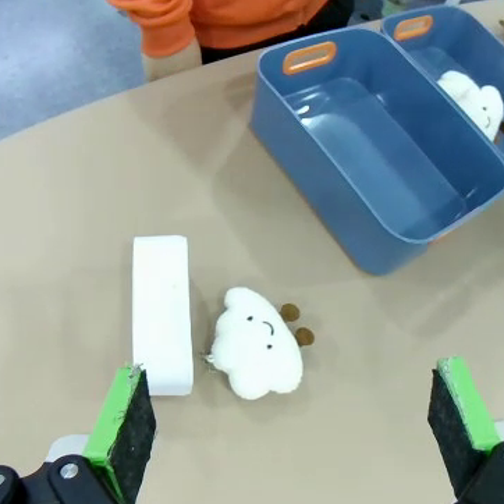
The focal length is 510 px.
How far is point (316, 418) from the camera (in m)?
0.46
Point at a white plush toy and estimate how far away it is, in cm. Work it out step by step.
Position in the image: (255, 348)
Opposite edges: (223, 313), (290, 391)
Span in the image = sqrt((290 - 223)^2 + (391 - 313)^2) = 103 px
True span: about 9.3 cm
Distance from the camera = focal length * true span / span in the image = 510 * 9.3 / 103 = 46.0 cm
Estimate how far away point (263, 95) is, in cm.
53.9
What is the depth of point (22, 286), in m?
0.45
